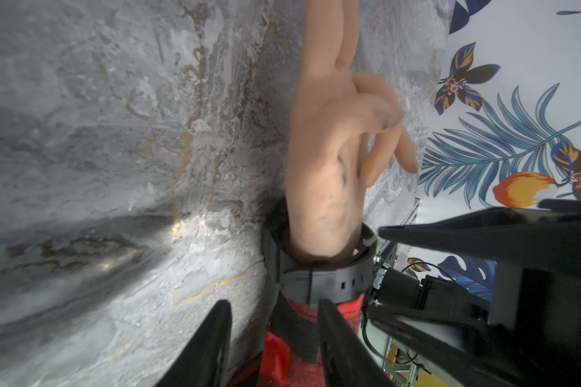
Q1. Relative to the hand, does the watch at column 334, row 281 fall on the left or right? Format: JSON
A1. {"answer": "right"}

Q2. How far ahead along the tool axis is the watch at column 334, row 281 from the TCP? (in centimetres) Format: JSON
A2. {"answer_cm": 3}

